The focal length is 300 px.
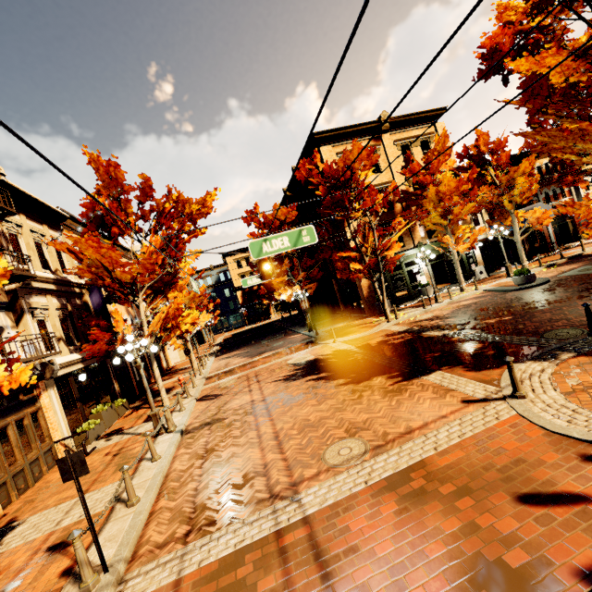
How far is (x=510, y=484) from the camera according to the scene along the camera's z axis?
419 cm

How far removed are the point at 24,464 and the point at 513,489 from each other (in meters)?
13.1

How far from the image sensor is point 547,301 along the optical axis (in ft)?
40.8

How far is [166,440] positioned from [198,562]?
5.90 m

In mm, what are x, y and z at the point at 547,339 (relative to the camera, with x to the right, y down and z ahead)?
(7291, 1276, 8594)

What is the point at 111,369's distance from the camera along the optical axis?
16578 mm

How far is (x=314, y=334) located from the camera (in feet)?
72.2

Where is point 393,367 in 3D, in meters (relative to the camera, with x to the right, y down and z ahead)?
(3.38, 2.49, 10.27)

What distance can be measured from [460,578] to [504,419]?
11.0 feet

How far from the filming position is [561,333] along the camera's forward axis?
28.6ft

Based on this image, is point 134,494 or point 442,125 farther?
point 442,125

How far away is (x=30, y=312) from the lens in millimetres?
11625

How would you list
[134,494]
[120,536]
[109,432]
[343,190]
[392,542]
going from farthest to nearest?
1. [343,190]
2. [109,432]
3. [134,494]
4. [120,536]
5. [392,542]

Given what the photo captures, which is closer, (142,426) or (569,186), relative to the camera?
(142,426)

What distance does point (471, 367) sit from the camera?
834 centimetres

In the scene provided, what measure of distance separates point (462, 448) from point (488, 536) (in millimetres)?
1787

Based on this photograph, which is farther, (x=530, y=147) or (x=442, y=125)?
(x=442, y=125)

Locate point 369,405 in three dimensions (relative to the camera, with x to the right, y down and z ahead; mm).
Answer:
(1987, 2963, 8000)

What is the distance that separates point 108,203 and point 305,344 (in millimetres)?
13334

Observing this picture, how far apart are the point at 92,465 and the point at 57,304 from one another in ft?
25.6

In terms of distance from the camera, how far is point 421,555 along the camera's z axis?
3592 mm

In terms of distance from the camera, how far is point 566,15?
724cm

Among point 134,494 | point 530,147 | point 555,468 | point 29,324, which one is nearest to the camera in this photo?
point 555,468
